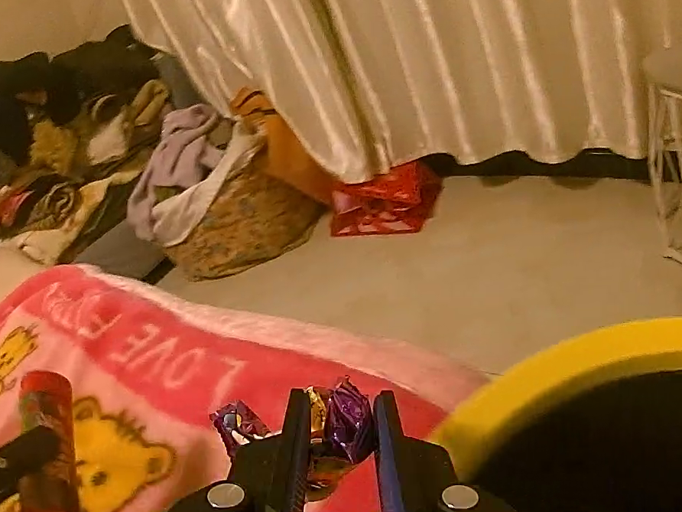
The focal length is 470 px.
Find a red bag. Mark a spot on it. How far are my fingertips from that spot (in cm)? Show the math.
Where the fingertips would meet: pixel (347, 419), depth ≈ 12.9 cm
Red bag: pixel (397, 200), depth ≈ 140.0 cm
Forward = object depth - fingertip depth = 140.0 - 12.9 = 127.1 cm
Right of the fingertips ≈ 16.4 cm
Down from the fingertips ≈ -30.8 cm
Straight-line distance = √(forward² + right² + down²) = √(127.1² + 16.4² + (-30.8)²) = 131.8 cm
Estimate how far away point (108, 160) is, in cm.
153.8
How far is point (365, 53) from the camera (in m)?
1.247
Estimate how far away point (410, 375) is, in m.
0.292
